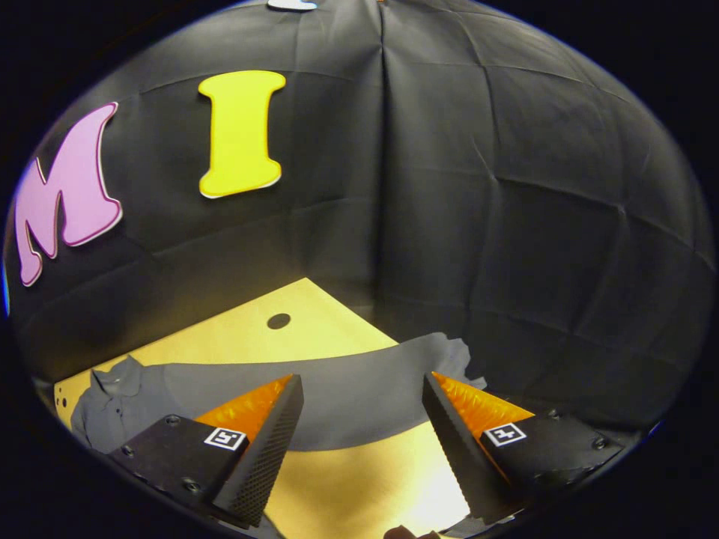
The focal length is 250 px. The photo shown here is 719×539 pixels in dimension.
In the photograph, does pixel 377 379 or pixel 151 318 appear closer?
pixel 377 379

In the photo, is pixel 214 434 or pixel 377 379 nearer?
pixel 214 434

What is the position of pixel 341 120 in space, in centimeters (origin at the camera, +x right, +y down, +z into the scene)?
(-4.0, -40.7, 47.1)

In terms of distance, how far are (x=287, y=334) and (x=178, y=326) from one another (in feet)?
0.912

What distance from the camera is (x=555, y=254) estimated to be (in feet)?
1.379

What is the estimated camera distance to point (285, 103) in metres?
0.368

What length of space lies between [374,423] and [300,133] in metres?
0.596

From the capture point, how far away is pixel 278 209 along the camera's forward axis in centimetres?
48.7

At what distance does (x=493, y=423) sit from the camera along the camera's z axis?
0.069 m

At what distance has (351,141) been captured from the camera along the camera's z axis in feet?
1.696

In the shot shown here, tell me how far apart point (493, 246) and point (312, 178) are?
45.6 cm

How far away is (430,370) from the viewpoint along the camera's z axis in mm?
292

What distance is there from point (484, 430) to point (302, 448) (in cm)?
25.4

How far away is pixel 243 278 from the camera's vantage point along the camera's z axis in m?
0.501

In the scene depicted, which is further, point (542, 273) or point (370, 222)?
point (370, 222)

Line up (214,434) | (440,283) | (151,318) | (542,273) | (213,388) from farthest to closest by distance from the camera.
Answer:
(440,283), (542,273), (151,318), (213,388), (214,434)

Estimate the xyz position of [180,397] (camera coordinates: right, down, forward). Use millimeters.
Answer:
(-299, 241, 260)

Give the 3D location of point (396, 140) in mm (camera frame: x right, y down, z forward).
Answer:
(94, -367, 517)

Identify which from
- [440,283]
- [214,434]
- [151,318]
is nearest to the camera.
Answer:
[214,434]

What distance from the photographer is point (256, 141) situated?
0.374 metres

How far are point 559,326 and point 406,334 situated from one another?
0.448m

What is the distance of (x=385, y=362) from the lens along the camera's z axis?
0.330 meters

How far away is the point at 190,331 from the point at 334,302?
0.351 metres
